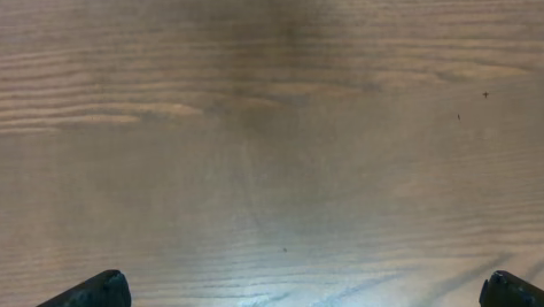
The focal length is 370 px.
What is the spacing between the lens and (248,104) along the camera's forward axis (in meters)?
0.374

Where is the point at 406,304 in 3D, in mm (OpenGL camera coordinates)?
(129, -144, -343)

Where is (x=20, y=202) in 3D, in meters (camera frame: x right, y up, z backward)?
(-0.233, -0.046, -0.367)

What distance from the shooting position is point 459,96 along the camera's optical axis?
14.52 inches

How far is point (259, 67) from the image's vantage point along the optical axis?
379 mm

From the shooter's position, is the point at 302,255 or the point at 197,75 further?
the point at 197,75

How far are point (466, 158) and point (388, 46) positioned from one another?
5.48 inches

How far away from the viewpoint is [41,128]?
377mm

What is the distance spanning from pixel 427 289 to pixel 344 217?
105mm

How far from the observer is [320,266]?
351 millimetres

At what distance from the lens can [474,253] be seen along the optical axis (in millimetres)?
347

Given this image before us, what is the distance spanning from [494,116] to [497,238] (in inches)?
4.88

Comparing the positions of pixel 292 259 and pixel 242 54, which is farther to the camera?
pixel 242 54

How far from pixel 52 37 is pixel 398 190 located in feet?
1.228

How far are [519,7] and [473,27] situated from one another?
0.059m

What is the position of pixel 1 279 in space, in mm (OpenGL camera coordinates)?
(-244, -115, -358)

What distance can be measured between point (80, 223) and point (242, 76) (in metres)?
0.206

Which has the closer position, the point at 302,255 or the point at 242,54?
the point at 302,255

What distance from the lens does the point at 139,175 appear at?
1.207 ft

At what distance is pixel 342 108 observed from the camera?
37.1 centimetres

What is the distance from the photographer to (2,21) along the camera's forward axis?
1.289 feet
